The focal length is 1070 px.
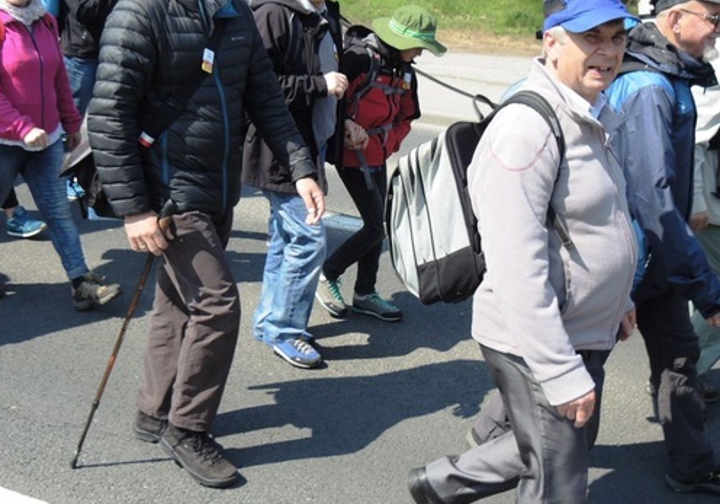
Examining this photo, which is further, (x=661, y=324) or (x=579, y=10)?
(x=661, y=324)

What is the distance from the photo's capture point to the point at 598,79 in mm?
2951

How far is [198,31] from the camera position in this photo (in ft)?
12.1

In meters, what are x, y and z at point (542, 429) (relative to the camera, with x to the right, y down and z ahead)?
(0.51, 0.50, 3.03)

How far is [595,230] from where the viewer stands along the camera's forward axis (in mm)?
2949

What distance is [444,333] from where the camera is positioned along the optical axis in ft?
18.0

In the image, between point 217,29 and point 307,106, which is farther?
point 307,106

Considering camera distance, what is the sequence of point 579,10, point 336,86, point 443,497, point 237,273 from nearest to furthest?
point 579,10 < point 443,497 < point 336,86 < point 237,273

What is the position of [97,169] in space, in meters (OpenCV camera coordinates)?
(-0.90, -0.28, 3.62)

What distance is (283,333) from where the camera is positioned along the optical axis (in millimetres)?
5028

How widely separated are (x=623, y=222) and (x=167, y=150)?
1.61 metres

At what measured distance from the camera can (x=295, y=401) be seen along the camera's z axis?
4632 millimetres

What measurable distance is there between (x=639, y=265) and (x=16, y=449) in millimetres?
2398

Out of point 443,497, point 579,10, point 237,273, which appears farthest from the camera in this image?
point 237,273

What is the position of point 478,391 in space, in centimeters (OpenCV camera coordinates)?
(53, 62, 483)

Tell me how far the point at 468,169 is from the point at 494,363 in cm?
57

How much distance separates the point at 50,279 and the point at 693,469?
3.66m

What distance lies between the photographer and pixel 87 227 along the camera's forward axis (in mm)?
7057

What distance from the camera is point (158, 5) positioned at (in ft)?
11.8

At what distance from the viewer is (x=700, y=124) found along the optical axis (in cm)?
426

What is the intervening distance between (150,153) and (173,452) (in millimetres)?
1123

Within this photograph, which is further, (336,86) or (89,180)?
(336,86)

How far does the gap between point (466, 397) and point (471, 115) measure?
25.0ft
